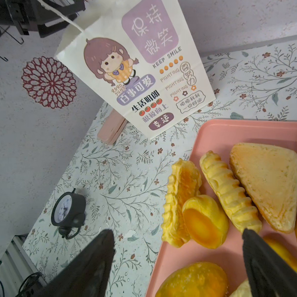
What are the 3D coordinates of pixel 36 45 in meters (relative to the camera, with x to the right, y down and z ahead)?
(-0.371, -0.333, 0.642)

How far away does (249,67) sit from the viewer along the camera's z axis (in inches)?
15.08

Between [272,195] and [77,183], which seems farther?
[77,183]

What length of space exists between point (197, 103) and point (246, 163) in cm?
20.4

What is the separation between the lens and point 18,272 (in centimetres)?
56.9

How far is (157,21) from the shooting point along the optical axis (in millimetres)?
268

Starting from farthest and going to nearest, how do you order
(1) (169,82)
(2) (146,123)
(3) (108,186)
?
(3) (108,186), (2) (146,123), (1) (169,82)

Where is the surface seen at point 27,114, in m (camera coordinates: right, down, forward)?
(-0.402, -0.112, 0.653)

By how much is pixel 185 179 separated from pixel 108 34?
0.861 ft

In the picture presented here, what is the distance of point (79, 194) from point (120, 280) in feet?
0.834

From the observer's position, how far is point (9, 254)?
645 millimetres

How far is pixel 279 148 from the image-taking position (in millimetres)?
230

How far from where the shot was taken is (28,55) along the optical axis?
632 mm

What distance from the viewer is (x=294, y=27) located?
13.96 inches

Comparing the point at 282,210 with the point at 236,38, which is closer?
the point at 282,210

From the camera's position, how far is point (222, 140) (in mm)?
340

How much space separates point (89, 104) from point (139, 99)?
1.596 ft
